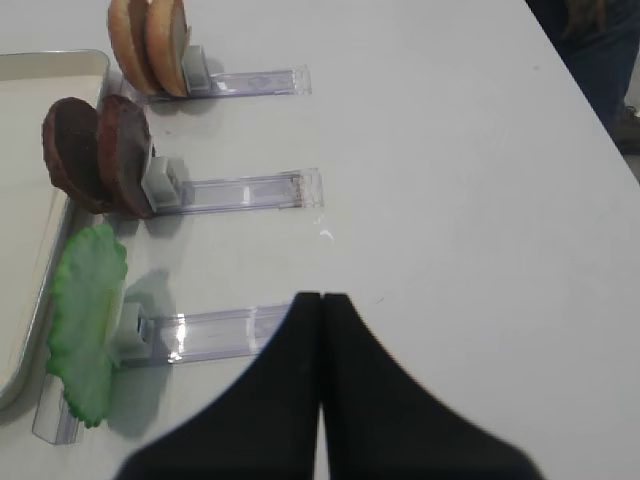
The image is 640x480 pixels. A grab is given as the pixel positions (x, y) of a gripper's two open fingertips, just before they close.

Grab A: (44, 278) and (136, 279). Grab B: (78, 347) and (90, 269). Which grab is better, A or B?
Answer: A

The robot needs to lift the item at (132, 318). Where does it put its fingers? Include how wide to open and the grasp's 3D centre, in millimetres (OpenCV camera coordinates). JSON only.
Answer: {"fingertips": [[40, 316], [126, 300]], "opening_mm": 45, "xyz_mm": [-132, 46, 272]}

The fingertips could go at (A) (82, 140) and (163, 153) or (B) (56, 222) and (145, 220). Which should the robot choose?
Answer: A

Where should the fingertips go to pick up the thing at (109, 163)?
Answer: [[84, 148], [160, 145]]

